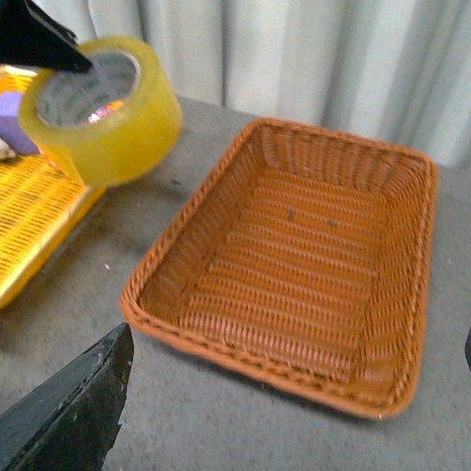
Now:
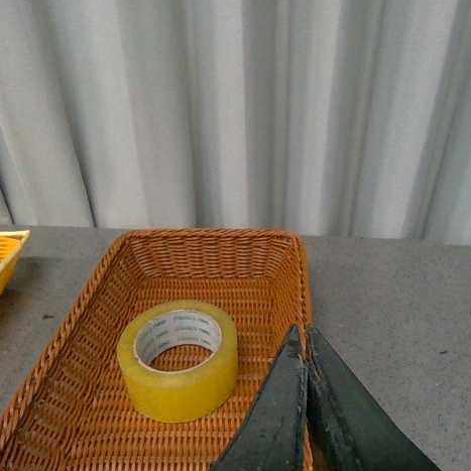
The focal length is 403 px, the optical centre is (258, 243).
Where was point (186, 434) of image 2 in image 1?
[287, 316]
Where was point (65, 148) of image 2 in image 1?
[213, 19]
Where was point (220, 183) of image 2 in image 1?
[359, 86]
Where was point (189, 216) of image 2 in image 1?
[316, 115]
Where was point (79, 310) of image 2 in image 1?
[211, 183]
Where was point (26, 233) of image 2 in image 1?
hidden
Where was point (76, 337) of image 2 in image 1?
[206, 206]
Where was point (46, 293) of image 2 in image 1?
[175, 161]
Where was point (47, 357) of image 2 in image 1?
[182, 218]
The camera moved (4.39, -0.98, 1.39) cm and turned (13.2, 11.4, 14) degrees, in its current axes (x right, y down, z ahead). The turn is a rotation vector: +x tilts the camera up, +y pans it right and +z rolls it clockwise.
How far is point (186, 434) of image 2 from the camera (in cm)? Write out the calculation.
Match in image 1: (287, 316)
Lens distortion: small
Corrected for the turn = (287, 316) rotated by (-13.2, -11.4, -14) degrees = (236, 417)
Parallax in x = 236 − 186 = 50 px
Pixels from centre = 236 − 258 = -22 px
Depth = (focal length × move right − pixels from centre × move ahead) / parallax = (403 × 4.39 − (-22) × 1.39) / 50 = (1769.17 − (-30.58)) / 50 = 1799.75 / 50 = 36.0 cm
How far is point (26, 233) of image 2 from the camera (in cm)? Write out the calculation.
Match in image 1: hidden, so can't triangulate
Depth by eye ≈ 54.4 cm
